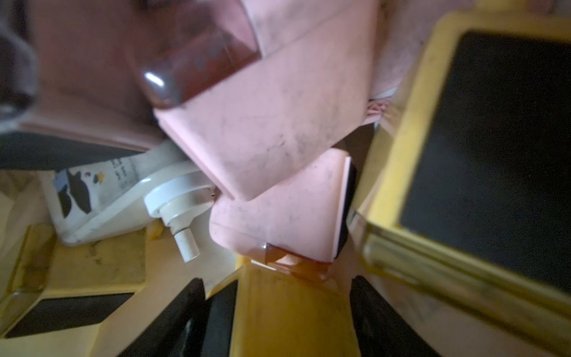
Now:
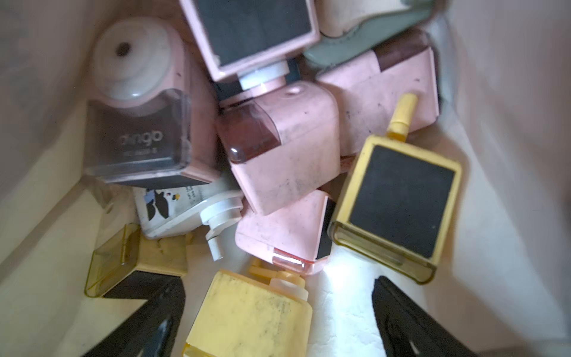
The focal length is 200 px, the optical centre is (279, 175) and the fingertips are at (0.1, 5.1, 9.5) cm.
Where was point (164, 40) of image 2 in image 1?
out of view
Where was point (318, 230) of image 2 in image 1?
[338, 212]
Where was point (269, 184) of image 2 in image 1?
[247, 149]
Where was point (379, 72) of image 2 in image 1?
out of view
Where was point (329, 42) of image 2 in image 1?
out of view
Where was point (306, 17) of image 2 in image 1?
out of view
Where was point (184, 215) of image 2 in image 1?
[116, 205]
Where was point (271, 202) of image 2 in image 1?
[256, 179]
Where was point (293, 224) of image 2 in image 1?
[296, 206]
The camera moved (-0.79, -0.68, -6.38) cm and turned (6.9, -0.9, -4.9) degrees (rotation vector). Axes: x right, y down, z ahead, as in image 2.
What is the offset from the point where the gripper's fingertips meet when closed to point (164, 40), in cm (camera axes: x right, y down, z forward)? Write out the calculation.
In image 1: out of view, so can't triangulate
Depth ≈ 11.5 cm
Right of the camera ≈ -6.7 cm
Down from the camera ≈ -7.2 cm
From the fingertips = (right, down, depth) − fingertips = (-6.7, -7.2, 11.5) − (0.1, 5.1, 9.5) = (-6.8, -12.3, 2.0) cm
Would the fingertips close on that exact spot? no
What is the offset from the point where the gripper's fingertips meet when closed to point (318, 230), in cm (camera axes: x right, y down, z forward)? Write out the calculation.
In image 1: (338, 212)
Lens distortion: small, but non-square pixels can throw off triangulation
Depth ≈ 15.9 cm
Right of the camera ≈ 3.1 cm
Down from the camera ≈ 4.1 cm
From the fingertips = (right, down, depth) − fingertips = (3.1, 4.1, 15.9) − (0.1, 5.1, 9.5) = (3.0, -1.0, 6.4) cm
Would the fingertips close on that exact spot? no
